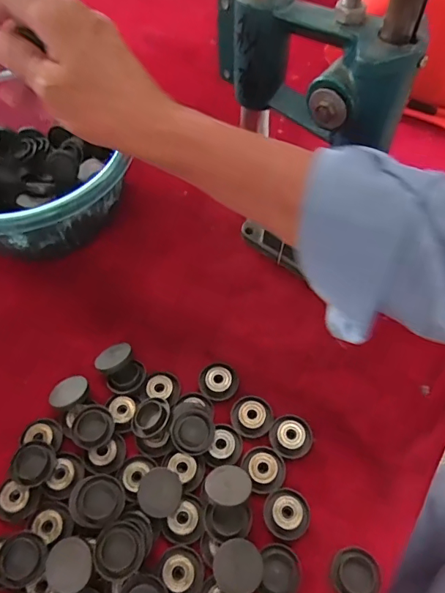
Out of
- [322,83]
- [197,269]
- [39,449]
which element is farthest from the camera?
[197,269]

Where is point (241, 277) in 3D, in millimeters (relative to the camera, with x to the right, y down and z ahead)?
(19, -19, 452)

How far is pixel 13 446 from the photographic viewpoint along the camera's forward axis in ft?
1.167

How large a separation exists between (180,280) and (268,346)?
11.2 centimetres

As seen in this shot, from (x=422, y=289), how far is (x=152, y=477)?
226 millimetres

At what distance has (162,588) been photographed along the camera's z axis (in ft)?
0.982

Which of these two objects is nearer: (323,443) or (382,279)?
(382,279)

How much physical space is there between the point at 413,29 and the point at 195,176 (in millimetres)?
161

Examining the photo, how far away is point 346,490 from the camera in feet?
1.116

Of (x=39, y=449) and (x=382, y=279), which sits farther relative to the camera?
(x=39, y=449)

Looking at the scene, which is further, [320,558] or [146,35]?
[146,35]

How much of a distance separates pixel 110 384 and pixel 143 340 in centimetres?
5.0

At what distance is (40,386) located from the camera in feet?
1.238

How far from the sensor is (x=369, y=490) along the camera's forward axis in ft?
1.117

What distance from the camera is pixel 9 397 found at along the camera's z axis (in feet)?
1.221

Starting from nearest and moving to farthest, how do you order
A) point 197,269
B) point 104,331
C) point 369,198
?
point 369,198 → point 104,331 → point 197,269

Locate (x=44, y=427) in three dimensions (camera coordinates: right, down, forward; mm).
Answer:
(-141, 104, 358)

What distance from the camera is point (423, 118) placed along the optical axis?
55.5 centimetres

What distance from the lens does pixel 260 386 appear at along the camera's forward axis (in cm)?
38.2

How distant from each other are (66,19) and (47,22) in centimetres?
1.3

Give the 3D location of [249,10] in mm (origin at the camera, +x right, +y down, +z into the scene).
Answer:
(19, -202, 320)

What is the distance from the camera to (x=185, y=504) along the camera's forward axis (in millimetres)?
327

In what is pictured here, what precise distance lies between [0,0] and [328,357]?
346mm
